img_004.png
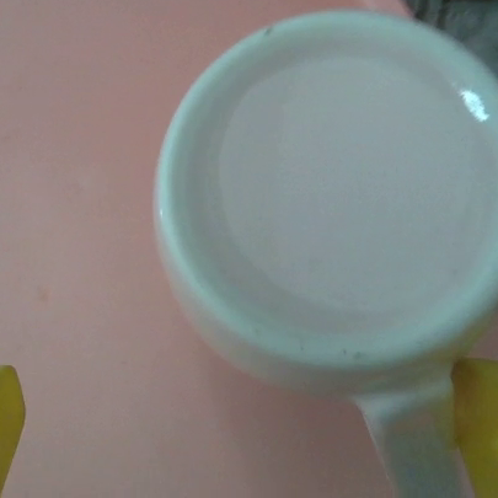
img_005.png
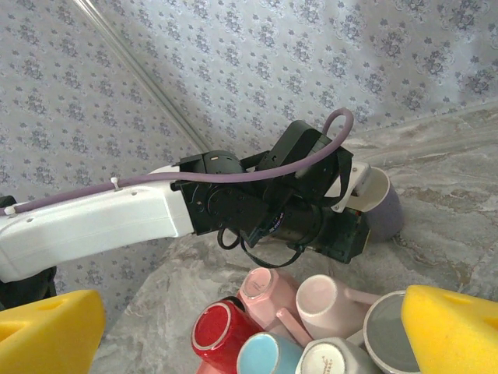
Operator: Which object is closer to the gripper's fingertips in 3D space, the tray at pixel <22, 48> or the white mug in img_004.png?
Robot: The white mug.
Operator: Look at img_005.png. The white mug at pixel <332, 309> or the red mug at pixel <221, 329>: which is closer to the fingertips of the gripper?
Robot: The white mug.
